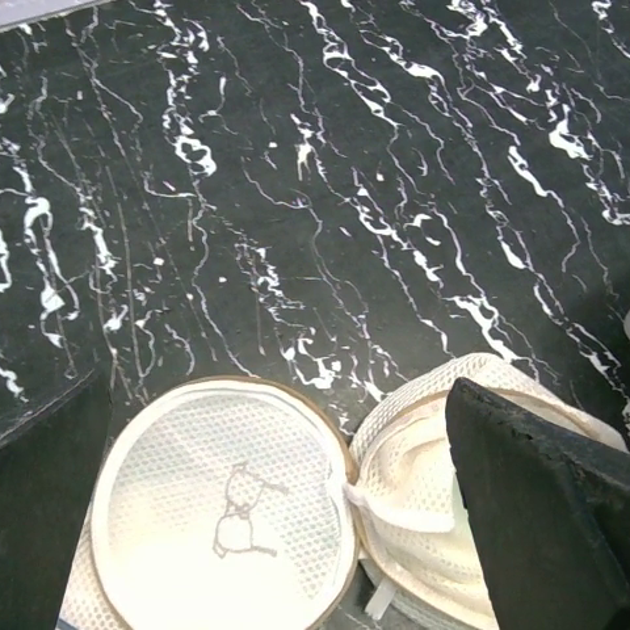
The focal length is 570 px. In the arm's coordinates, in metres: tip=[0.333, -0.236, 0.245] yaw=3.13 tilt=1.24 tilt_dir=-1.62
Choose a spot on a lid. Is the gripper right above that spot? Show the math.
Lid: at (225, 547)
Going straight down, the gripper lands at: (242, 474)
Gap right in the picture ≈ -0.010 m
Gap up in the picture ≈ -0.043 m
Picture right, in the arm's axes = (cos(yaw), sin(yaw)) = (cos(3.13), sin(3.13)) = (-1.000, 0.012)
Picture up, in the arm's axes = (-sin(yaw), cos(yaw)) = (-0.012, -1.000)
Move = gap right · picture right + gap up · picture up = -0.010 · (-1.000, 0.012) + (-0.043) · (-0.012, -1.000) = (0.011, 0.043) m
Goal = tip + move = (0.333, -0.236) + (0.011, 0.043) = (0.344, -0.193) m
Length of the move = √(0.011² + 0.043²) = 0.044 m
Lined up (within 0.02 m)? 0.044 ≥ 0.02, so no
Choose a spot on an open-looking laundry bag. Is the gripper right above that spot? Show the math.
Open-looking laundry bag: at (244, 508)
Going straight down, the gripper lands at: (242, 474)
Gap right in the picture ≈ 0.002 m
Gap up in the picture ≈ -0.020 m
Picture right, in the arm's axes = (cos(yaw), sin(yaw)) = (cos(3.13), sin(3.13)) = (-1.000, 0.012)
Picture up, in the arm's axes = (-sin(yaw), cos(yaw)) = (-0.012, -1.000)
Move = gap right · picture right + gap up · picture up = 0.002 · (-1.000, 0.012) + (-0.020) · (-0.012, -1.000) = (-0.002, 0.020) m
Goal = tip + move = (0.333, -0.236) + (-0.002, 0.020) = (0.331, -0.216) m
Length of the move = √((-0.002)² + 0.020²) = 0.02010 m
Lined up (within 0.02 m)? 0.02010 ≥ 0.02, so no
